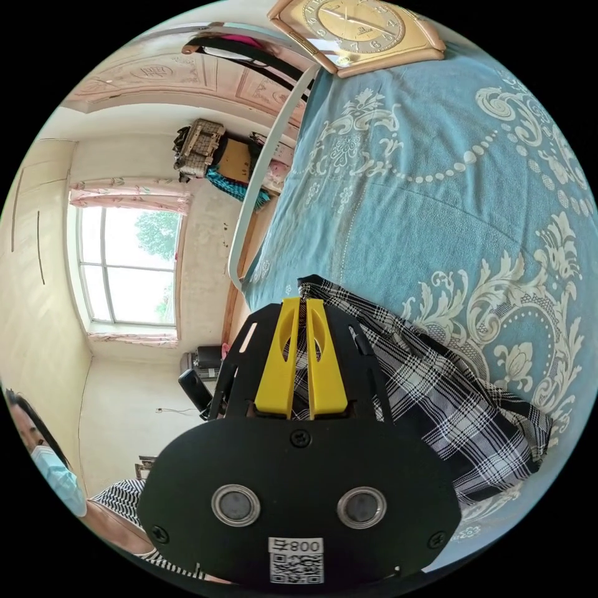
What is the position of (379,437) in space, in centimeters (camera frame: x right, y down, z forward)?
(2.5, 4.3, 4.3)

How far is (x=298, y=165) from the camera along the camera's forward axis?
0.482 metres

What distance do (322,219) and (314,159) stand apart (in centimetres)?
23.8

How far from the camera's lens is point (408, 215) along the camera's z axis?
0.218 metres

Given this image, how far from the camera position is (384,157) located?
0.239 m

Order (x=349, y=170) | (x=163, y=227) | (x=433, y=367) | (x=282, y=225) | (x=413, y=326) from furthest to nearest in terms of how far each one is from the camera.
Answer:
(x=163, y=227) → (x=282, y=225) → (x=349, y=170) → (x=413, y=326) → (x=433, y=367)

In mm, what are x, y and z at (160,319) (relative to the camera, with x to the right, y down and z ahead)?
(-3173, 315, 3189)

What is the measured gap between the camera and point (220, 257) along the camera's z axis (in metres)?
3.104

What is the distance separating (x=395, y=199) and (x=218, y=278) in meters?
3.604

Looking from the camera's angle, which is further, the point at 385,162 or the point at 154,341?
the point at 154,341

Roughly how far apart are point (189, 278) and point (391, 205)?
3.637 metres

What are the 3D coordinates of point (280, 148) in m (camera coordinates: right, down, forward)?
(-0.221, -1.715, 1.451)

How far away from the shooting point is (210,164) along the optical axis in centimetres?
139.9

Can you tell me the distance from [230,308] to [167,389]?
2.565m

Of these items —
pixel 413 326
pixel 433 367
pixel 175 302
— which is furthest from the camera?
pixel 175 302

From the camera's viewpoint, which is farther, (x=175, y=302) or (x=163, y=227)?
(x=175, y=302)

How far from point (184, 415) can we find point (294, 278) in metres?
4.279

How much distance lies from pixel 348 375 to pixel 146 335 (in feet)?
15.491

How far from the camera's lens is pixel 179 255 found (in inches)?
104.75

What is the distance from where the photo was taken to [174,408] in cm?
286.1

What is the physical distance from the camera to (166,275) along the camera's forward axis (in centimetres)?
280.9

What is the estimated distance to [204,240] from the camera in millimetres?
2752

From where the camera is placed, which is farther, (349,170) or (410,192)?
(349,170)
